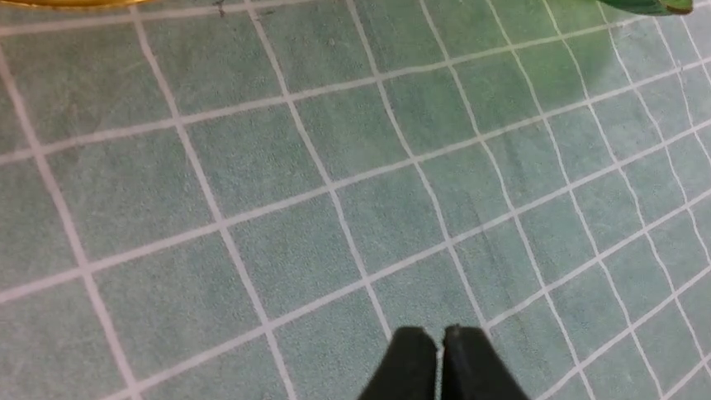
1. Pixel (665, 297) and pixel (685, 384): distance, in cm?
Approx. 4.7 centimeters
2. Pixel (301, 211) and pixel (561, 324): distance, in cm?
Approx. 14.4 centimeters
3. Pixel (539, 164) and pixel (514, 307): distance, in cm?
Approx. 8.0 centimeters
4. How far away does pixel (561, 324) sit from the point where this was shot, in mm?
Approx. 349 millimeters
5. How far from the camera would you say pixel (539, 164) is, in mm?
Approx. 371 millimeters
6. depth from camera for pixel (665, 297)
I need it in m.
Approx. 0.399 meters
